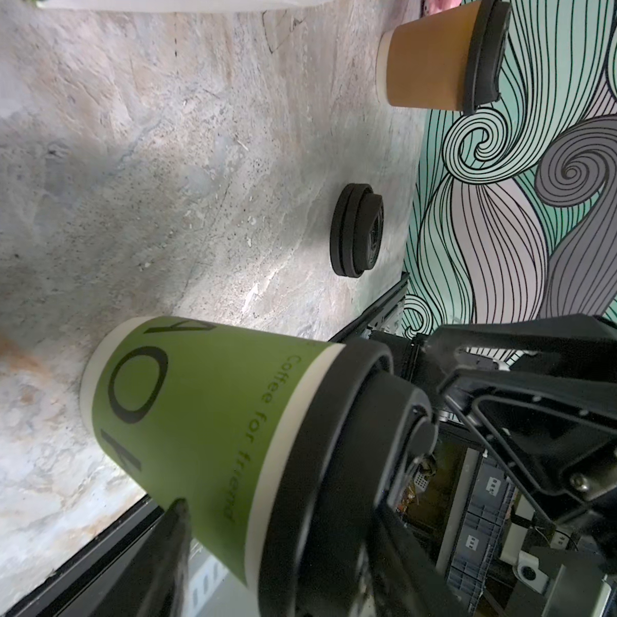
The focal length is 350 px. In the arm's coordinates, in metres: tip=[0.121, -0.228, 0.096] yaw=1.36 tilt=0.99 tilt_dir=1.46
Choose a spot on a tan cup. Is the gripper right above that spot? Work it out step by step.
Tan cup: pixel (438, 62)
Spot straight below the gripper: (268, 518)
Gap right in the picture ≈ 0.343 m
Gap up in the picture ≈ 0.169 m
Picture right, in the arm's axes = (cos(yaw), sin(yaw)) = (cos(1.36), sin(1.36)) = (0.209, 0.978)
Picture up, in the arm's axes = (-sin(yaw), cos(yaw)) = (-0.978, 0.209)
Move = gap right · picture right + gap up · picture up = 0.343 · (0.209, 0.978) + 0.169 · (-0.978, 0.209) = (-0.094, 0.371) m
Goal = tip + move = (0.121, -0.228) + (-0.094, 0.371) = (0.027, 0.143) m
Distance to move = √((-0.094)² + 0.371²) = 0.383 m
Lined up (within 0.02 m)? 0.383 ≥ 0.02, so no
